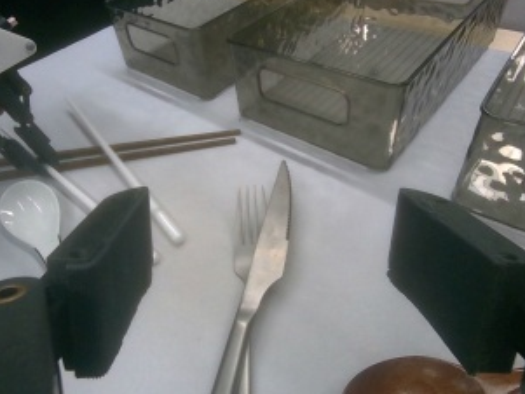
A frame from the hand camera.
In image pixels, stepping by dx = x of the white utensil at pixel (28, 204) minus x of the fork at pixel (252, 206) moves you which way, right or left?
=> left
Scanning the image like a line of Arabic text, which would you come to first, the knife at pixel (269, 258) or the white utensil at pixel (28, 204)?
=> the knife
